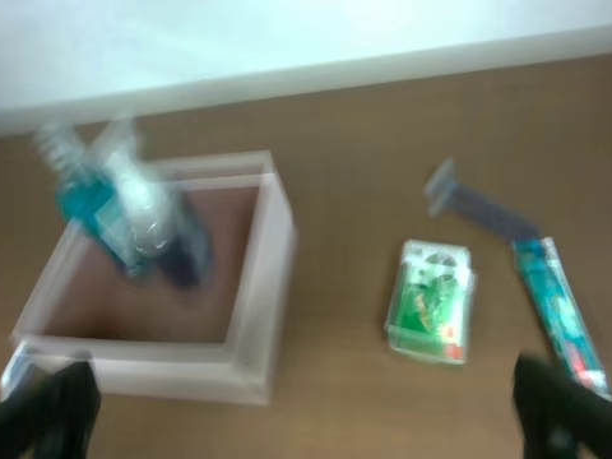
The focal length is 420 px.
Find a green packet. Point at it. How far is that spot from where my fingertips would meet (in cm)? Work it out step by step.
Where the fingertips would meet: pixel (295, 380), depth ≈ 9.5 cm
Green packet: pixel (429, 316), depth ≈ 33.5 cm
Forward = object depth - fingertip depth = 33.5 - 9.5 = 24.0 cm
Right of the fingertips ≈ 10.8 cm
Down from the fingertips ≈ 3.7 cm
Straight-line distance = √(forward² + right² + down²) = √(24.0² + 10.8² + 3.7²) = 26.6 cm
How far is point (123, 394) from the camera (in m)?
0.383
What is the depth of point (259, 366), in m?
0.342
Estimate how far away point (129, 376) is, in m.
0.348
